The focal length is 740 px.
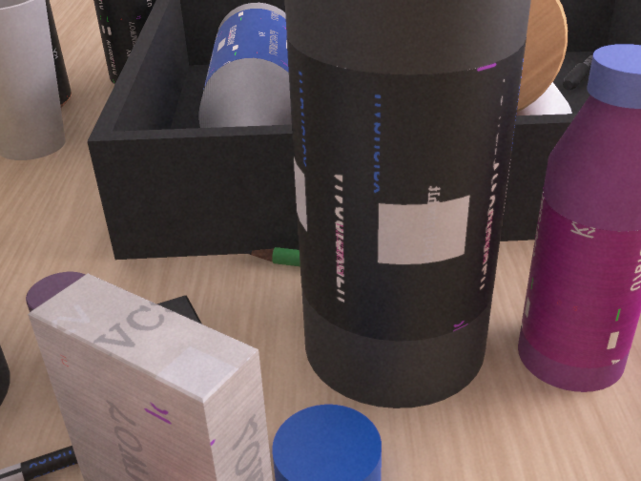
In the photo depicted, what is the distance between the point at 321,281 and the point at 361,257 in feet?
0.095

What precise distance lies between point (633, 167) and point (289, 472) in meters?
0.170

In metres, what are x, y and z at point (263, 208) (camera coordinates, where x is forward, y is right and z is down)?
(0.408, -0.031, -0.018)

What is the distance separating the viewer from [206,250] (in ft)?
1.385

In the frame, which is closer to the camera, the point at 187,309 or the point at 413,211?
the point at 413,211

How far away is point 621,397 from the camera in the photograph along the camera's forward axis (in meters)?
0.324

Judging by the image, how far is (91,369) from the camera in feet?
0.780

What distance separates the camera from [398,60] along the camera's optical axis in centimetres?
23.4

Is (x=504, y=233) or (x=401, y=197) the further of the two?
(x=504, y=233)

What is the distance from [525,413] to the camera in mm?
318

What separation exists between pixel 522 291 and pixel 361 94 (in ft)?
0.617

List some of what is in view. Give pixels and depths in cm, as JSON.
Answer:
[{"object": "plug", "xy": [577, 74], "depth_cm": 59.2}, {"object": "bottle", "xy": [601, 222], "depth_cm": 27.8}, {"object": "cup", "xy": [9, 72], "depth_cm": 48.5}]

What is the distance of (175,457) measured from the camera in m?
0.235

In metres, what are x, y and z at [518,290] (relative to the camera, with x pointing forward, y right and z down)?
(0.388, 0.106, 0.027)

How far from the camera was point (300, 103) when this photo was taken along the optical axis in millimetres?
267

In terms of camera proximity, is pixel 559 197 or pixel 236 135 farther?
pixel 236 135

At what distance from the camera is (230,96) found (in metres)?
0.458

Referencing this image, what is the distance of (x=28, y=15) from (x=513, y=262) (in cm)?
33.9
